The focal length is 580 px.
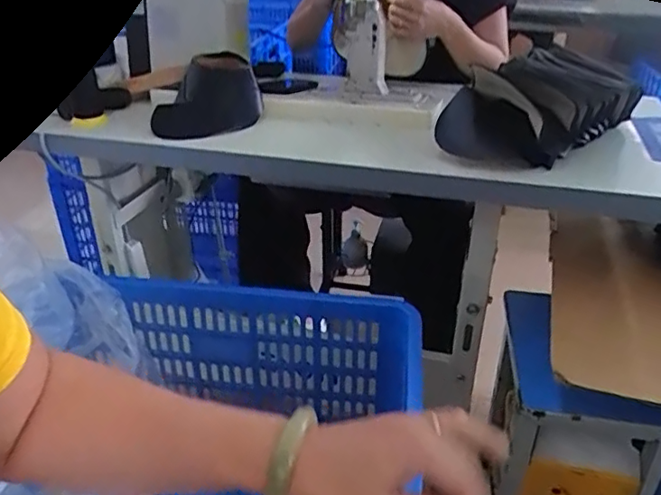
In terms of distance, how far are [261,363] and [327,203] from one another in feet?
2.307

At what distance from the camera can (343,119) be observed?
111.8 cm

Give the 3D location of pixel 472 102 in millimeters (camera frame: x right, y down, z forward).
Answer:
(232, -236, 943)

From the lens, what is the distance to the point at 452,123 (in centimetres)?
105.7

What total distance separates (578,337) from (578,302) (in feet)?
0.244

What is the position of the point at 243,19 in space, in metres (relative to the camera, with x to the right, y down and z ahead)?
(-0.171, -0.447, 1.135)

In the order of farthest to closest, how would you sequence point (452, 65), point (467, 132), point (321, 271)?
point (321, 271) → point (452, 65) → point (467, 132)

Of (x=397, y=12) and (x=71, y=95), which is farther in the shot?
(x=397, y=12)

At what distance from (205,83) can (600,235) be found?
730mm

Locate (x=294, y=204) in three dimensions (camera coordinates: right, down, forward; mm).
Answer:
(-92, -111, 1492)

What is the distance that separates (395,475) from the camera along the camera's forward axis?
334mm

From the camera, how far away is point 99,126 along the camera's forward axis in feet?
3.406

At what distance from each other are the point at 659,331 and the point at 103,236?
1.049 meters

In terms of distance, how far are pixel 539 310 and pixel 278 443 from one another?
766 mm

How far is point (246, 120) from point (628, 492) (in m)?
0.873

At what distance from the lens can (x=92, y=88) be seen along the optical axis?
102.0cm

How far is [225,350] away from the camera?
2.982 ft

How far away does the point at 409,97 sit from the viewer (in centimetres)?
113.5

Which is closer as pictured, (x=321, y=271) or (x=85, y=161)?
(x=85, y=161)

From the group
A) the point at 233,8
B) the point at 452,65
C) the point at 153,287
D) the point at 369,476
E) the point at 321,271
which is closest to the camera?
the point at 369,476

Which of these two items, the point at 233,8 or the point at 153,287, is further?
the point at 233,8

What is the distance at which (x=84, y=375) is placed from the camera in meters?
0.390

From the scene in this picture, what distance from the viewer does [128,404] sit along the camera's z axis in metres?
0.376
